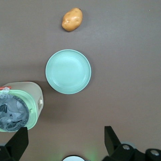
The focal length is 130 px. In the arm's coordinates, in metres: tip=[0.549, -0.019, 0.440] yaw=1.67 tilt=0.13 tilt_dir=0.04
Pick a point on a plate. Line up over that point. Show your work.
Plate: pixel (68, 71)
Spot straight below the gripper: (74, 67)
Offset right in the picture ≈ -0.026 m
Offset up in the picture ≈ -0.019 m
Picture right, in the arm's axes = (cos(yaw), sin(yaw)) = (cos(1.67), sin(1.67)) = (-0.099, 0.995)
Picture up, in the arm's axes = (-sin(yaw), cos(yaw)) = (-0.995, -0.099)
Move = offset right × picture right + offset up × picture up = -0.026 × (-0.099, 0.995) + (-0.019) × (-0.995, -0.099) = (0.021, -0.024) m
Goal = tip + move = (0.549, -0.019) + (0.021, -0.024) = (0.570, -0.043) m
Length of the move = √(0.021² + (-0.024)²) = 0.032 m
Lined up already (within 0.02 m)? 0.032 ≥ 0.02, so no
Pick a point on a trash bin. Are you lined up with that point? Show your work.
Trash bin: pixel (13, 107)
Spot straight below the gripper: (74, 67)
Offset right in the picture ≈ -0.204 m
Offset up in the picture ≈ -0.102 m
Picture right, in the arm's axes = (cos(yaw), sin(yaw)) = (cos(1.67), sin(1.67)) = (-0.099, 0.995)
Picture up, in the arm's axes = (-sin(yaw), cos(yaw)) = (-0.995, -0.099)
Move = offset right × picture right + offset up × picture up = -0.204 × (-0.099, 0.995) + (-0.102) × (-0.995, -0.099) = (0.122, -0.193) m
Goal = tip + move = (0.549, -0.019) + (0.122, -0.193) = (0.671, -0.212) m
Length of the move = √(0.122² + (-0.193)²) = 0.228 m
Lined up (within 0.02 m)? 0.228 ≥ 0.02, so no
